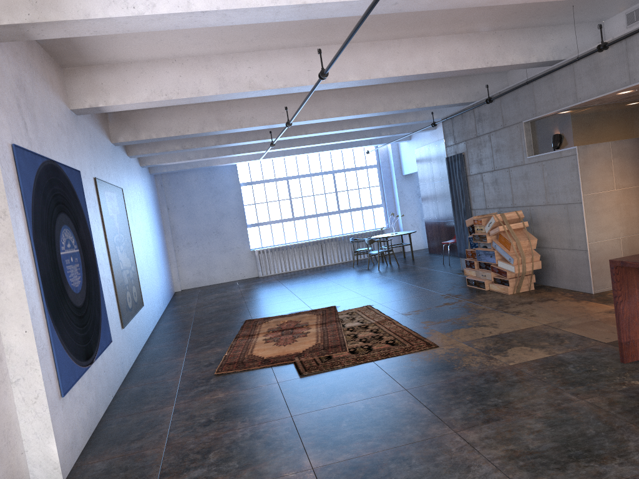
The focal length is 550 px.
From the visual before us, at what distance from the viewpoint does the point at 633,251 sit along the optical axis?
8.14 meters

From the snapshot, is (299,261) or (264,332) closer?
(264,332)

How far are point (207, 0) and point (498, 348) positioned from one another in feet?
14.6

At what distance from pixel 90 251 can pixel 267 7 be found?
369cm

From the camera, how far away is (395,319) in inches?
329

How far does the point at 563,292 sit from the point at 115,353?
6419 millimetres

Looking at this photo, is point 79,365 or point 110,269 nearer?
point 79,365

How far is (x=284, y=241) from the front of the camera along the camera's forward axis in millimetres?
17774

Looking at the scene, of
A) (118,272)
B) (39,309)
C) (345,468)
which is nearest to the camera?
(345,468)

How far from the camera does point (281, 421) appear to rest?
4.91 metres

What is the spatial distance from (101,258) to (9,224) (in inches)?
119

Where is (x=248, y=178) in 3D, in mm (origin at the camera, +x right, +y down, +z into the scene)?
(-2980, -2321, 17440)

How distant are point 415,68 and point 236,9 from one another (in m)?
3.89

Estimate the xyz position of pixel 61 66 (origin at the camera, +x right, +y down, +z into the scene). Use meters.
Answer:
(-3.39, -2.23, 6.64)

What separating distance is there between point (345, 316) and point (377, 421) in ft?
14.5

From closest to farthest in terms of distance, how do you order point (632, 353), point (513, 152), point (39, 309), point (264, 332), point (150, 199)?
point (39, 309) < point (632, 353) < point (264, 332) < point (513, 152) < point (150, 199)

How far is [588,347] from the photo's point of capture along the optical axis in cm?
567

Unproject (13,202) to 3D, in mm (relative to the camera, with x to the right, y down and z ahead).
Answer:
(-2546, -380, 4268)

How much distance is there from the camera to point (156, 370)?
24.4 feet

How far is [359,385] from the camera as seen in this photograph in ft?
18.2

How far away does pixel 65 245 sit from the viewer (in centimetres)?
547

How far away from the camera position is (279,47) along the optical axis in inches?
283

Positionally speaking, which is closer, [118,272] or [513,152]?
[118,272]
